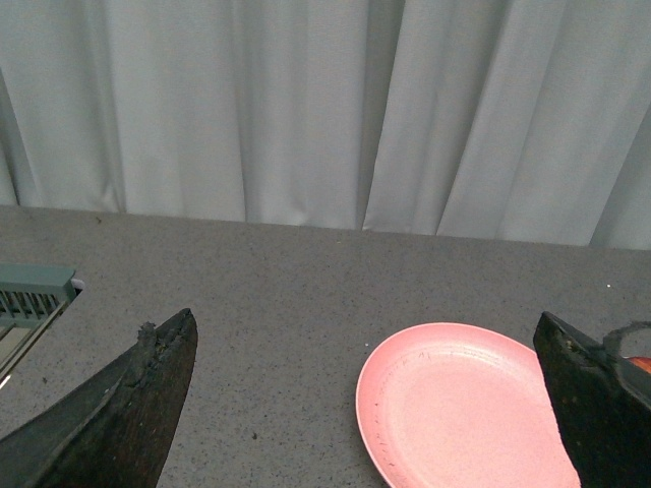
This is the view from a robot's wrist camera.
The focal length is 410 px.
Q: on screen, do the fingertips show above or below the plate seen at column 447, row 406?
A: above
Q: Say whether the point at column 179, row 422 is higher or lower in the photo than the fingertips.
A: lower
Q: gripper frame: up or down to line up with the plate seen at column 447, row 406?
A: down
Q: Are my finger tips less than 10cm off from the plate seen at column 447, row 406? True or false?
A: false
